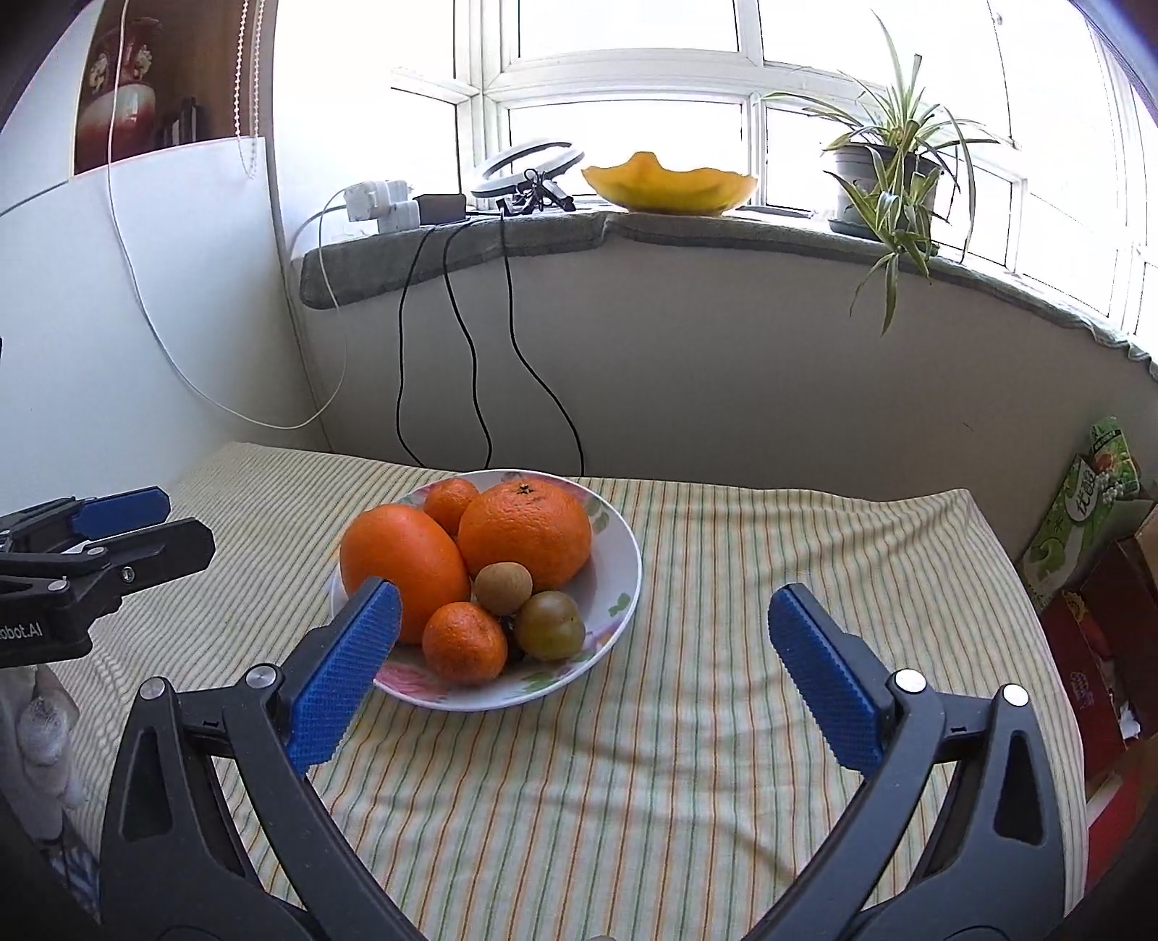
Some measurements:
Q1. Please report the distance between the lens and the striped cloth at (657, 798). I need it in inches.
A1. 5.8

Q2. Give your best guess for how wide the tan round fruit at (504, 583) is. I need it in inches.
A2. 1.0

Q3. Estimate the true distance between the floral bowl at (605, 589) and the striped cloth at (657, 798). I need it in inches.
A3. 4.5

